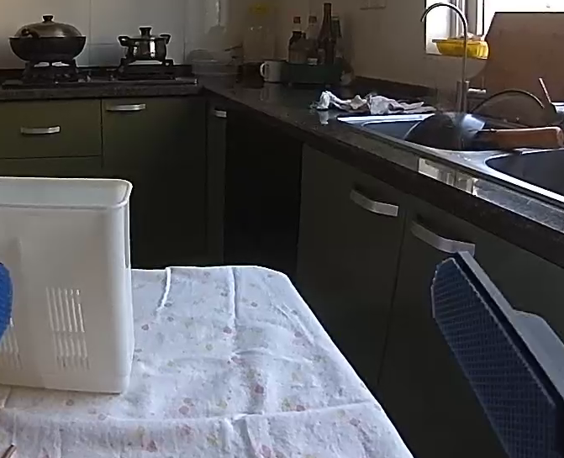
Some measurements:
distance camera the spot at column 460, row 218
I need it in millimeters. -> 660 mm.
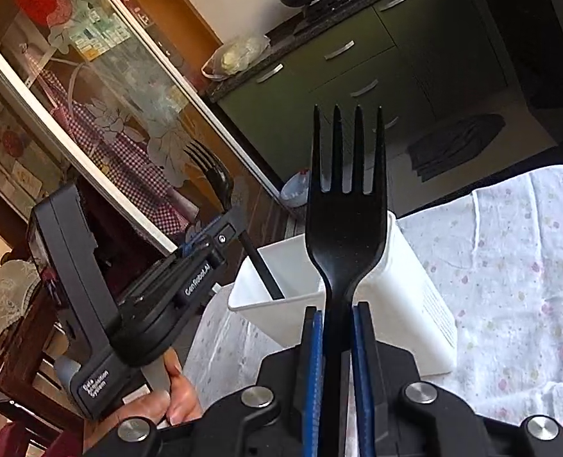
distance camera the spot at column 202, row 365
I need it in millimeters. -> 560 mm.
